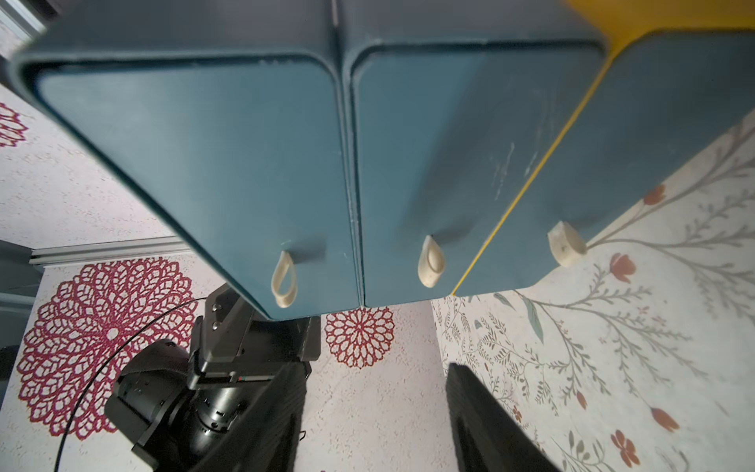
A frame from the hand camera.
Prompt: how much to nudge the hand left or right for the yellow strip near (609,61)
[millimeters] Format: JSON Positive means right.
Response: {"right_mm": 65}

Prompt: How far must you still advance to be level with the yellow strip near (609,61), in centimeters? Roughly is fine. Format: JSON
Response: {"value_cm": 2}

